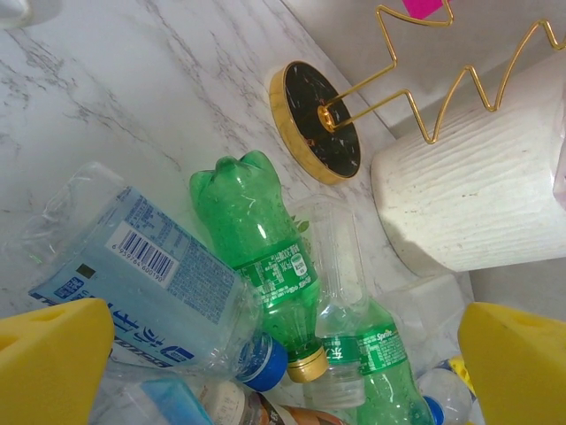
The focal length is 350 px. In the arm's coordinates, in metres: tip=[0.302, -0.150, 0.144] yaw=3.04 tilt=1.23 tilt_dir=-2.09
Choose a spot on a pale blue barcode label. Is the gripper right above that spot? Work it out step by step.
Pale blue barcode label: pixel (126, 243)
Going straight down, the gripper lands at: (86, 355)
Offset right in the picture ≈ -0.017 m, after correcting for the viewing angle (in raw pixels, the point is right of the landing spot)
Offset up in the picture ≈ 0.039 m
Picture right, in the arm's axes = (cos(yaw), sin(yaw)) = (cos(3.04), sin(3.04)) = (-0.995, 0.101)
Picture up, in the arm's axes = (-sin(yaw), cos(yaw)) = (-0.101, -0.995)
Move = offset right × picture right + offset up × picture up = -0.017 × (-0.995, 0.101) + 0.039 × (-0.101, -0.995) = (0.013, -0.041) m
Target = tip + move = (0.302, -0.150) + (0.013, -0.041) = (0.315, -0.191) m
Distance to move = √(0.013² + (-0.041)²) = 0.043 m
Lined up (within 0.02 m)? 0.043 ≥ 0.02, so no
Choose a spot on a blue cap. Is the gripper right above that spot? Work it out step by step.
Blue cap: pixel (266, 367)
Going straight down, the gripper lands at: (86, 355)
Offset right in the picture ≈ 0.086 m
Offset up in the picture ≈ 0.000 m
Picture right, in the arm's axes = (cos(yaw), sin(yaw)) = (cos(3.04), sin(3.04)) = (-0.995, 0.101)
Picture up, in the arm's axes = (-sin(yaw), cos(yaw)) = (-0.101, -0.995)
Move = offset right × picture right + offset up × picture up = 0.086 × (-0.995, 0.101) + 0.000 × (-0.101, -0.995) = (-0.086, 0.009) m
Target = tip + move = (0.302, -0.150) + (-0.086, 0.009) = (0.216, -0.141) m
Distance to move = √((-0.086)² + 0.009²) = 0.086 m
Lined up (within 0.02 m)? 0.086 ≥ 0.02, so no
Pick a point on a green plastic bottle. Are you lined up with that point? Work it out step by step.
Green plastic bottle: pixel (393, 400)
Going straight down, the gripper lands at: (86, 355)
Offset right in the picture ≈ 0.225 m
Offset up in the picture ≈ -0.015 m
Picture right, in the arm's axes = (cos(yaw), sin(yaw)) = (cos(3.04), sin(3.04)) = (-0.995, 0.101)
Picture up, in the arm's axes = (-sin(yaw), cos(yaw)) = (-0.101, -0.995)
Move = offset right × picture right + offset up × picture up = 0.225 × (-0.995, 0.101) + (-0.015) × (-0.101, -0.995) = (-0.222, 0.038) m
Target = tip + move = (0.302, -0.150) + (-0.222, 0.038) = (0.080, -0.112) m
Distance to move = √((-0.222)² + 0.038²) = 0.225 m
Lined up (within 0.02 m)? 0.225 ≥ 0.02, so no
